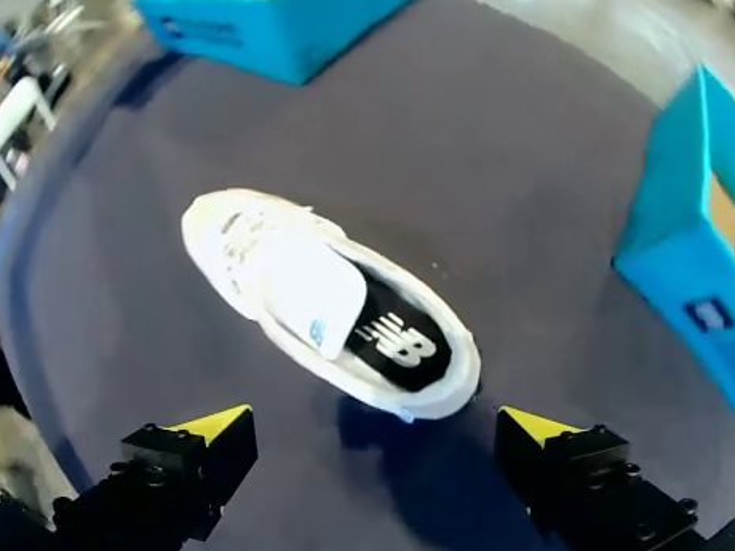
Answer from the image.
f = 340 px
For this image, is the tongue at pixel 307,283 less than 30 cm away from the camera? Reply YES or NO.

YES

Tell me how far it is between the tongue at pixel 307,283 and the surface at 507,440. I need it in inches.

5.8

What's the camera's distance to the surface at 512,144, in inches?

12.8

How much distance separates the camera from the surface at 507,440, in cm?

9.6

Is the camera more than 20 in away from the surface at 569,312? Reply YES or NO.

NO

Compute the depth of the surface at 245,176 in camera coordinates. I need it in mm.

342

